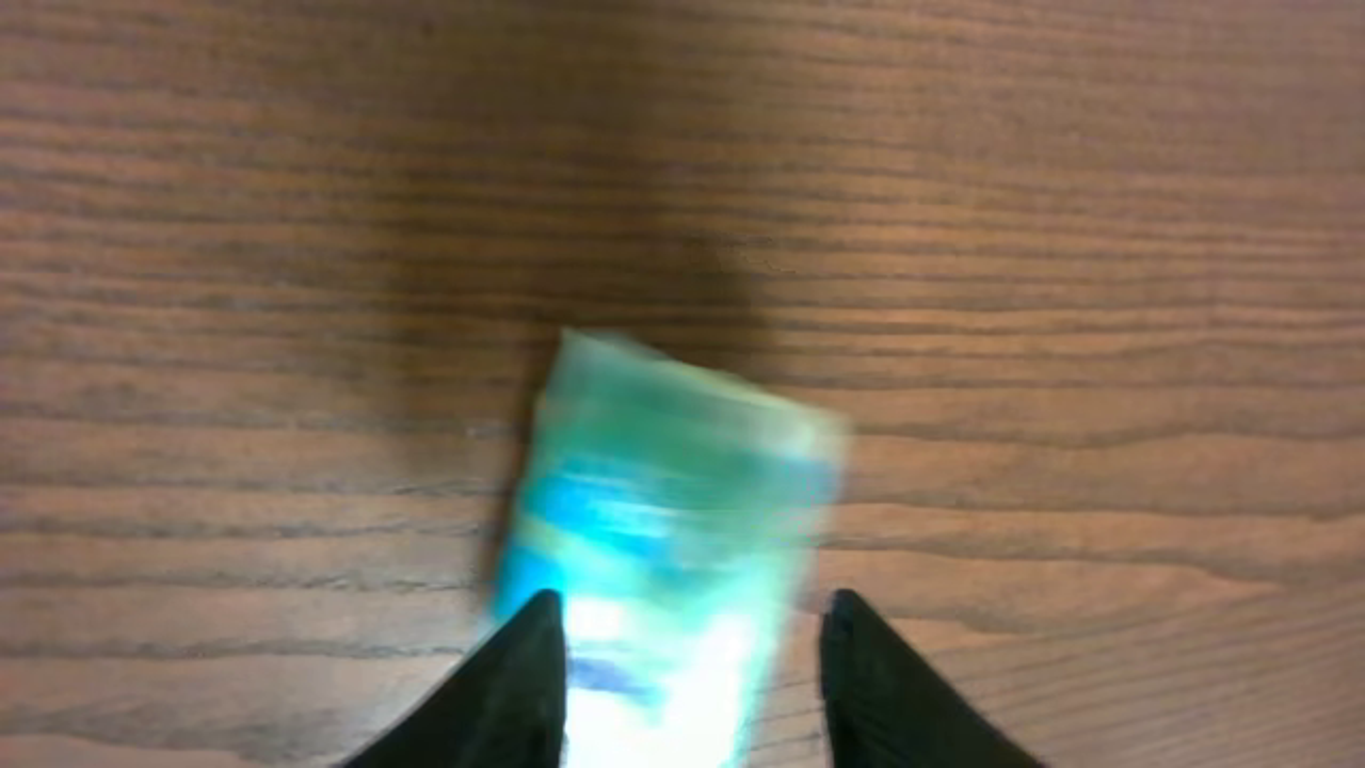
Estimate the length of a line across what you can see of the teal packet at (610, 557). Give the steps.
True span: about 7.0 cm
Edges: (511, 524), (784, 616)
Apparent span = sqrt((784 - 511)^2 + (616 - 524)^2) = 288 px
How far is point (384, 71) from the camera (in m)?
0.141
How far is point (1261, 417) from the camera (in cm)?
21.0
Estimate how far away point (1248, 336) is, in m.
0.207
